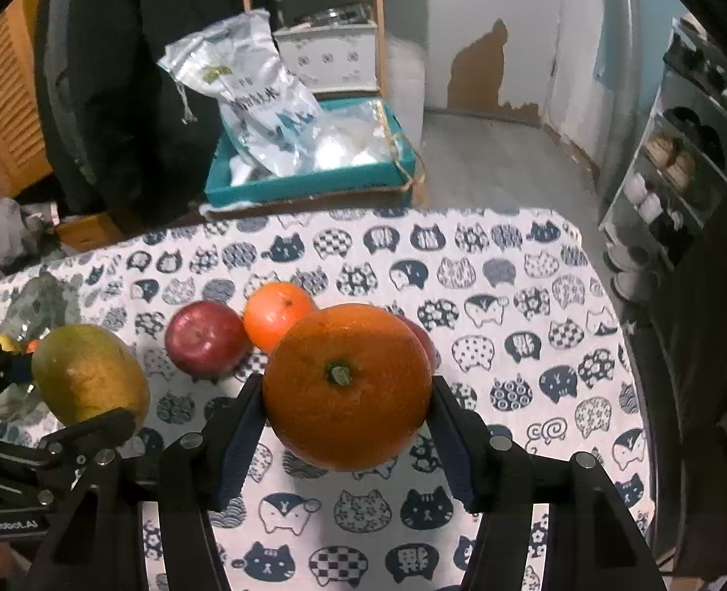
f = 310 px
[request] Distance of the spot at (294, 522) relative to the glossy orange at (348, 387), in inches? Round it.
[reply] ~7 inches.
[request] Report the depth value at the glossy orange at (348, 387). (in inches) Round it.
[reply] ~3 inches.
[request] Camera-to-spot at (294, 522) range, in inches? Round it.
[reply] ~7 inches.
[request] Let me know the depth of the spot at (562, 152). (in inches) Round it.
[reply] ~48 inches.
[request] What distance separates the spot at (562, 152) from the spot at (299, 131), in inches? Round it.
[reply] ~55 inches.
